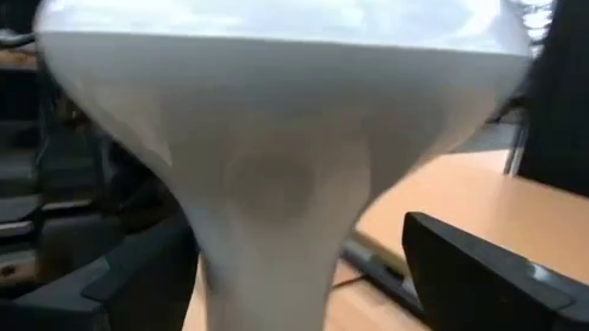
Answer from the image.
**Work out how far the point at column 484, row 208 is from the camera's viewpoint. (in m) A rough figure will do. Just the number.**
0.88

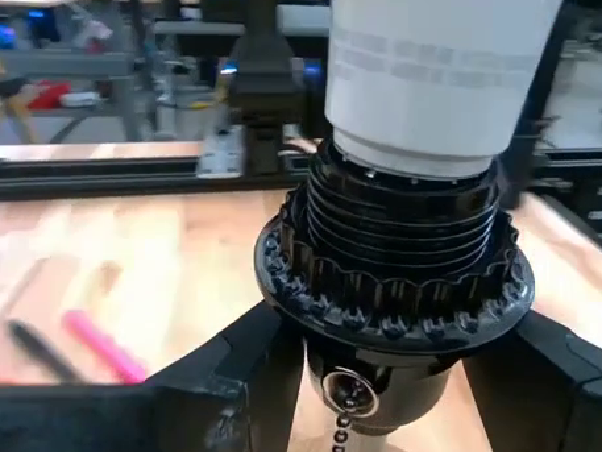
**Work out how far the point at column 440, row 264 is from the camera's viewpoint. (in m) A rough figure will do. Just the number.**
0.07

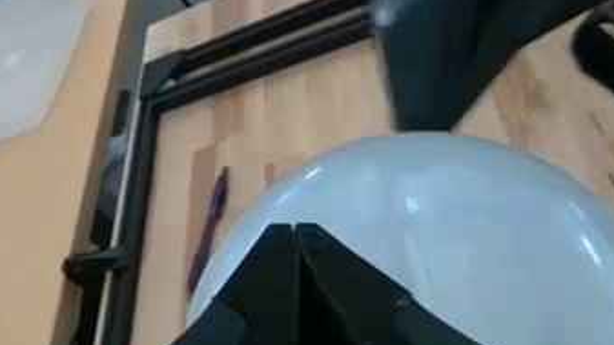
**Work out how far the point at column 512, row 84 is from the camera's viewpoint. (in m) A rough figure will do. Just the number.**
0.51

